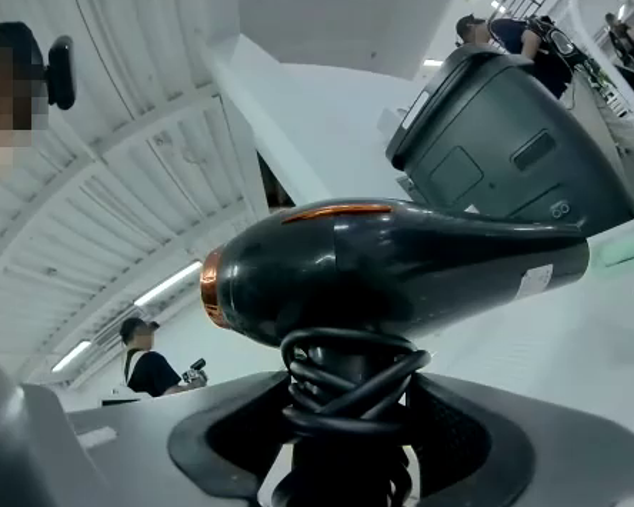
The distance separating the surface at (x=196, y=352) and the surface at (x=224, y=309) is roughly 4.5 m.
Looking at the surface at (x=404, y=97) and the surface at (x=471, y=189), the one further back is the surface at (x=404, y=97).
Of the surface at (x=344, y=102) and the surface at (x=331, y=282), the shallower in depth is the surface at (x=331, y=282).
